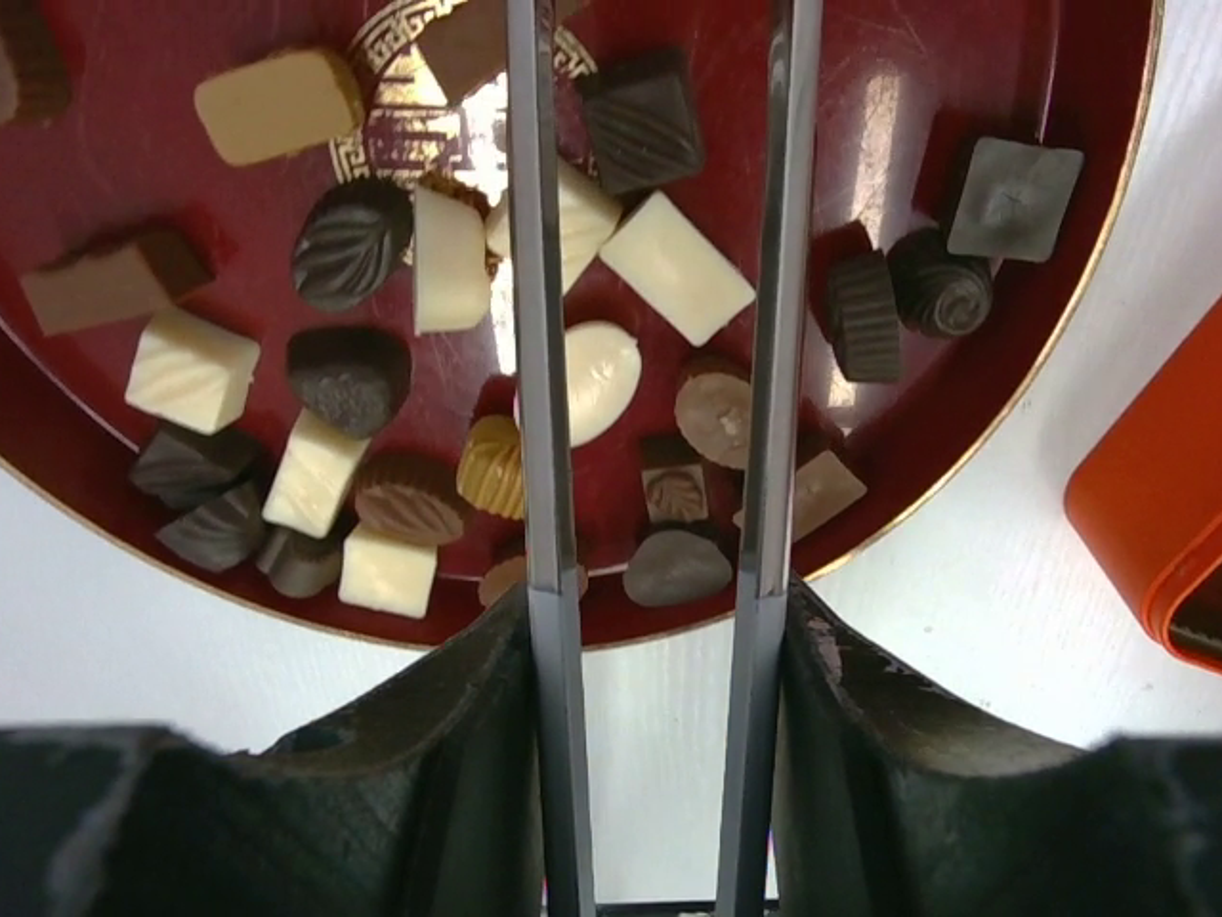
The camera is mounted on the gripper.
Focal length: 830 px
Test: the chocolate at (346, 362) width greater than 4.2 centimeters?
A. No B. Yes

A. No

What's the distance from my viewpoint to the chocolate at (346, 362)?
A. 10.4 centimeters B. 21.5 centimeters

B. 21.5 centimeters

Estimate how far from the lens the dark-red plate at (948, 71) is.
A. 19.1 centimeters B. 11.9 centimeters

A. 19.1 centimeters

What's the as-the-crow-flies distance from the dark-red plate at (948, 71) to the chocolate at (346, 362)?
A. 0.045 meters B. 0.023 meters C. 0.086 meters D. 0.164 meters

D. 0.164 meters

